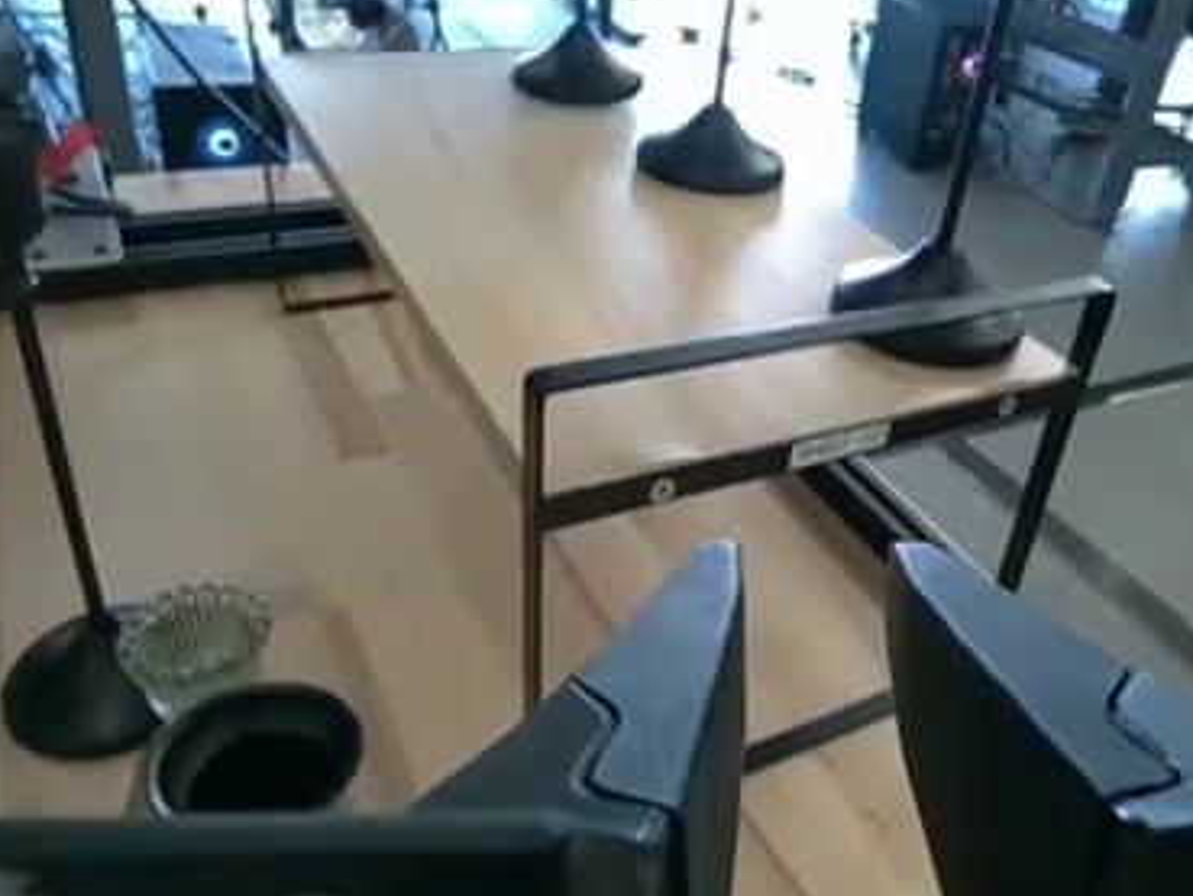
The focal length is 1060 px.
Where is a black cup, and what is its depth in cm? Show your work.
Position in the image: (257, 752)
Edge pixels: (152, 751), (362, 745)
Size in pixels = sqrt((362 - 152)**2 + (751 - 745)**2) = 210 px
Real size ~ 3.2 cm
Depth = focal length * real size / size in pixels = 1060 * 3.2 / 210 = 16.2 cm
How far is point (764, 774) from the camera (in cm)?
38.4
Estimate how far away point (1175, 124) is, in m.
3.55
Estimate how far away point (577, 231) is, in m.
0.41
